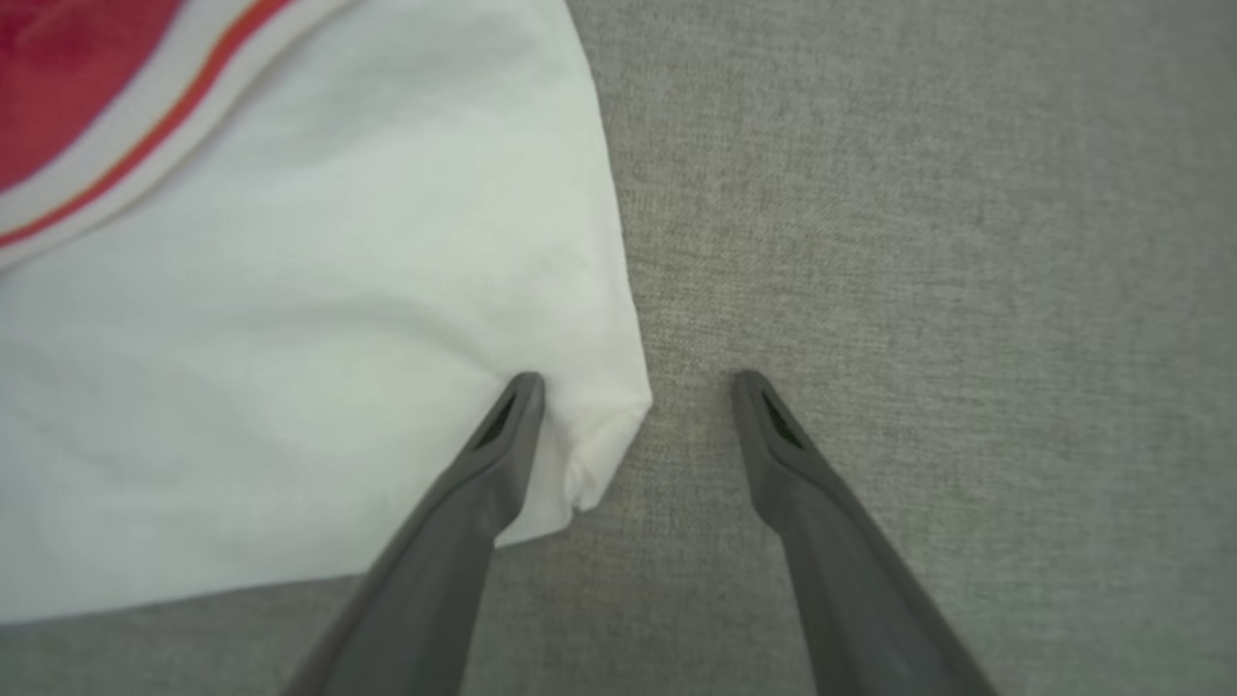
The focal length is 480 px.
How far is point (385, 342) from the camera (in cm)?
9.2
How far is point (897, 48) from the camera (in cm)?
11.4
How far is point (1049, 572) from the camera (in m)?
0.098
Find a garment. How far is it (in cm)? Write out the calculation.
Location: (268, 339)
Opposite edges: (260, 79), (335, 574)
Size in pixels = sqrt((335 - 260)^2 + (574 - 79)^2) = 501 px
Actual size: about 9.6 cm
Distance from the camera = focal length * actual size / size in pixels = 480 * 9.6 / 501 = 9.2 cm
